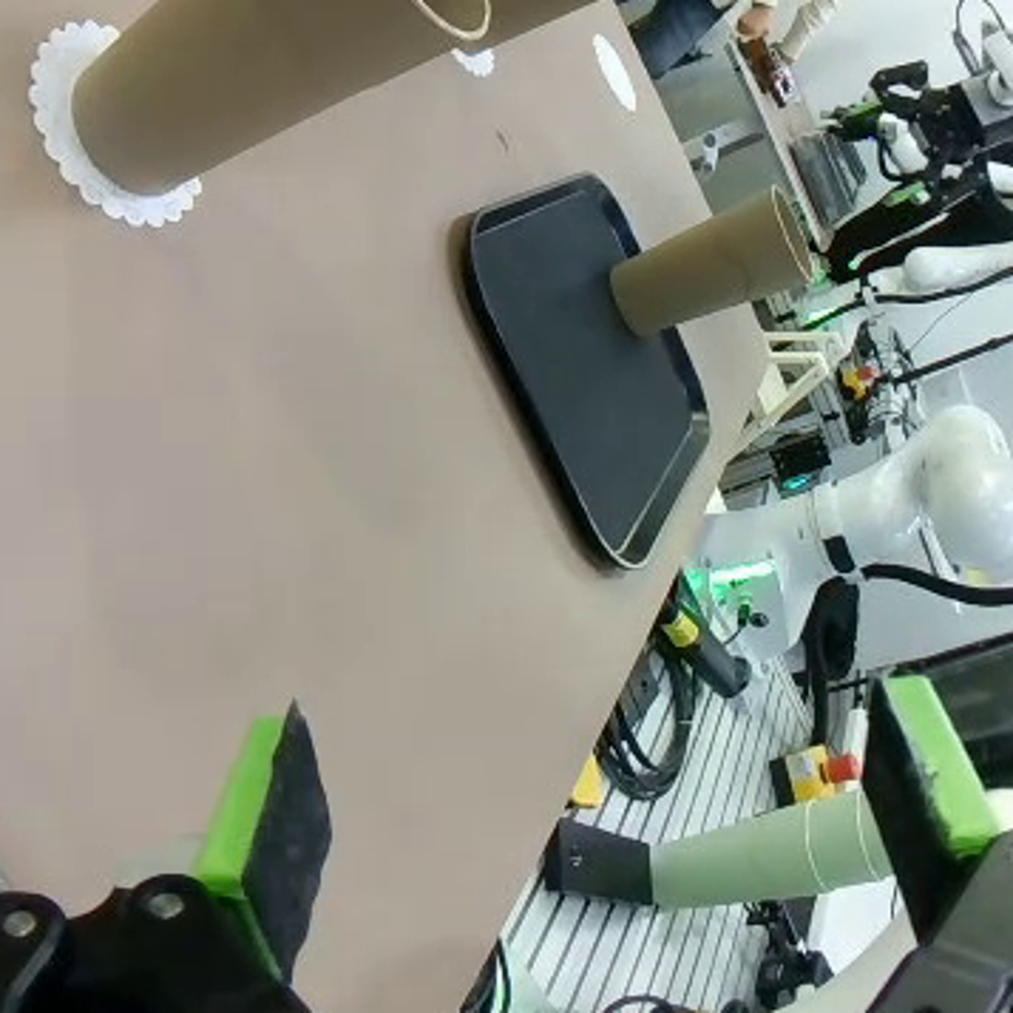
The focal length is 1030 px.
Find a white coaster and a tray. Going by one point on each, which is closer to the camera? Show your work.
White coaster: pixel (69, 46), depth ≈ 37.7 cm
Tray: pixel (611, 401), depth ≈ 77.4 cm
Compare the depths: 37.7 < 77.4
Closer to the camera: white coaster
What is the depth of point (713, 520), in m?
1.26
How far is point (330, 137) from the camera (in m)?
0.55
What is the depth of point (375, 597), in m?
0.45
